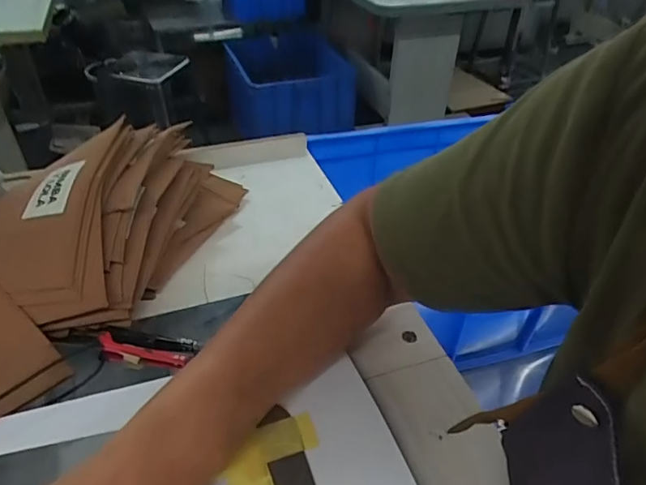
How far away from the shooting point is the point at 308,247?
0.348 meters

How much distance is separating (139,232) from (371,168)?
493 mm

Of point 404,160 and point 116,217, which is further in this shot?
point 404,160

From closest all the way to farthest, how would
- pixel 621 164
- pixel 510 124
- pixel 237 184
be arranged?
pixel 621 164 → pixel 510 124 → pixel 237 184

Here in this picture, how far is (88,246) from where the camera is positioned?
0.383m

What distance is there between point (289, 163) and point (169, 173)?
174mm

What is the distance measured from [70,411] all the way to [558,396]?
298 millimetres

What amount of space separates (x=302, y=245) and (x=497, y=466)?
198mm

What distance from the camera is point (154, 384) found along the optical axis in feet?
1.126

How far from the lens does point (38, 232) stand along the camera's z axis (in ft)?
1.287

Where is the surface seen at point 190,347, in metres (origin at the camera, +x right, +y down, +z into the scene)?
(-0.099, 0.079, 0.369)

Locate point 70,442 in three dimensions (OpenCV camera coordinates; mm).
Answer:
(-159, 126, 310)

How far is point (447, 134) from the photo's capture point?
2.753 feet

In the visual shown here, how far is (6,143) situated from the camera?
1771 millimetres

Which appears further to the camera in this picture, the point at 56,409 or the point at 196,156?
the point at 196,156

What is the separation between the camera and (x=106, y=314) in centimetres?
37.6

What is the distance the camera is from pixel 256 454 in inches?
12.02

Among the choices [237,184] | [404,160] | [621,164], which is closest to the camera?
[621,164]

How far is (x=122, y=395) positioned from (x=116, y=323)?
6.7cm

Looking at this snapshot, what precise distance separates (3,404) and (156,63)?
2.006 metres

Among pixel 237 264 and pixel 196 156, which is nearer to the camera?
pixel 237 264

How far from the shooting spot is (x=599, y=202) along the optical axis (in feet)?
0.703

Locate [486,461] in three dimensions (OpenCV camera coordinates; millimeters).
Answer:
(110, 146, 327)
